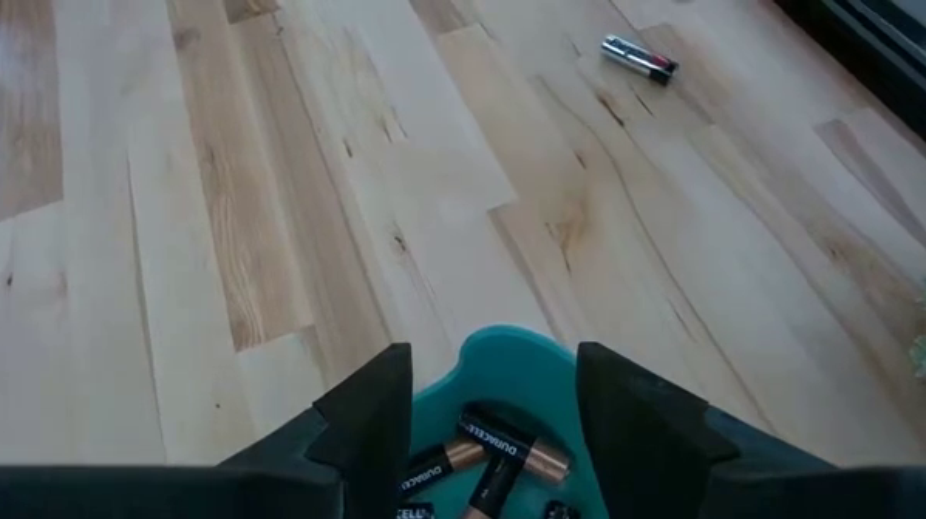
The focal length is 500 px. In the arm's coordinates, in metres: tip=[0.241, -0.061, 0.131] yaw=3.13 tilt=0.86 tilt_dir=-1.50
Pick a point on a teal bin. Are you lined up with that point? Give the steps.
Teal bin: pixel (517, 368)
Where the gripper would land if it went straight down: (493, 456)
Error right in the image ≈ 0.010 m
Error up in the image ≈ 0.025 m
Image right, in the arm's axes = (cos(yaw), sin(yaw)) = (cos(3.13), sin(3.13)) = (-1.000, 0.012)
Image up, in the arm's axes = (-sin(yaw), cos(yaw)) = (-0.012, -1.000)
Move = error right × image right + error up × image up = 0.010 × (-1.000, 0.012) + 0.025 × (-0.012, -1.000) = (-0.010, -0.025) m
New position = tip + move = (0.241, -0.061) + (-0.010, -0.025) = (0.231, -0.086) m
Length of the move = √((-0.010)² + (-0.025)²) = 0.027 m
Lined up (within 0.02 m)? 0.027 ≥ 0.02, so no
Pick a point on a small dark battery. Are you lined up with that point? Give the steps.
Small dark battery: pixel (416, 515)
Where the gripper would land if it went straight down: (493, 456)
Error right in the image ≈ -0.034 m
Error up in the image ≈ -0.023 m
Image right, in the arm's axes = (cos(yaw), sin(yaw)) = (cos(3.13), sin(3.13)) = (-1.000, 0.012)
Image up, in the arm's axes = (-sin(yaw), cos(yaw)) = (-0.012, -1.000)
Move = error right × image right + error up × image up = -0.034 × (-1.000, 0.012) + (-0.023) × (-0.012, -1.000) = (0.034, 0.023) m
New position = tip + move = (0.241, -0.061) + (0.034, 0.023) = (0.275, -0.038) m
Length of the move = √(0.034² + 0.023²) = 0.041 m
Lined up (within 0.02 m)? 0.041 ≥ 0.02, so no
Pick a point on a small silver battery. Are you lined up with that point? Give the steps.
Small silver battery: pixel (626, 53)
Where the gripper would land if it went straight down: (493, 456)
Error right in the image ≈ 0.095 m
Error up in the image ≈ 0.245 m
Image right, in the arm's axes = (cos(yaw), sin(yaw)) = (cos(3.13), sin(3.13)) = (-1.000, 0.012)
Image up, in the arm's axes = (-sin(yaw), cos(yaw)) = (-0.012, -1.000)
Move = error right × image right + error up × image up = 0.095 × (-1.000, 0.012) + 0.245 × (-0.012, -1.000) = (-0.098, -0.244) m
New position = tip + move = (0.241, -0.061) + (-0.098, -0.244) = (0.143, -0.305) m
Length of the move = √((-0.098)² + (-0.244)²) = 0.263 m
Lined up (within 0.02 m)? 0.263 ≥ 0.02, so no
